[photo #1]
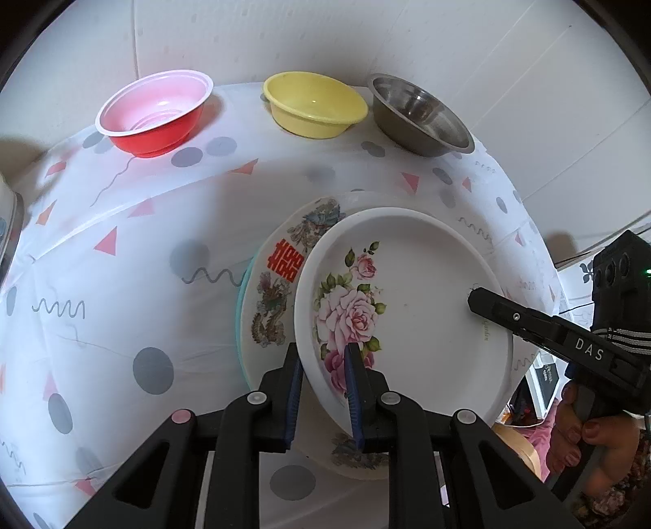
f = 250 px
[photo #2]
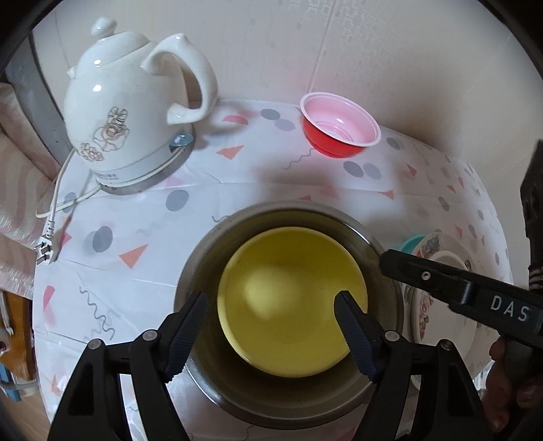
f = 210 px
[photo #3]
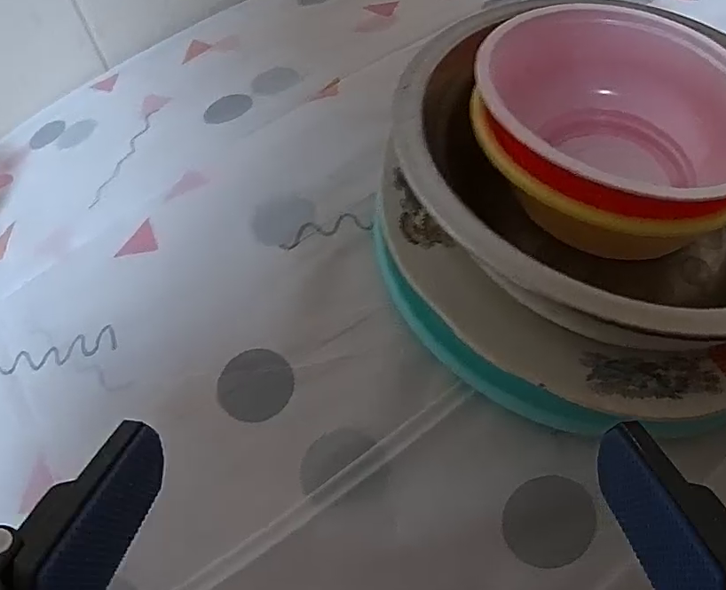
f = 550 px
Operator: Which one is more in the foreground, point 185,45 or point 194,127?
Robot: point 194,127
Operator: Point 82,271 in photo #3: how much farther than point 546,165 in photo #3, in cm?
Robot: 8.4 cm
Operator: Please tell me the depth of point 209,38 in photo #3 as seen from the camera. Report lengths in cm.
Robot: 34.1 cm
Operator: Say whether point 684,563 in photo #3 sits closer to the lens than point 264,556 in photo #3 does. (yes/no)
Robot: yes
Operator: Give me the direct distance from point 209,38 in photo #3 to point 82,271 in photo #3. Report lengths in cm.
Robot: 20.0 cm
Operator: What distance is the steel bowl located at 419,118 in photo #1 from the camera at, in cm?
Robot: 29.7 cm
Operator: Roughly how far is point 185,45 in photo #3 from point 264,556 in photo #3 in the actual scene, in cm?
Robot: 32.8 cm
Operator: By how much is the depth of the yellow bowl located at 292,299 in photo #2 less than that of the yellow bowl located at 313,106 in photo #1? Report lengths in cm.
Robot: 7.3 cm
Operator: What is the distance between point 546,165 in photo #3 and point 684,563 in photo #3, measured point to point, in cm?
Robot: 11.5 cm
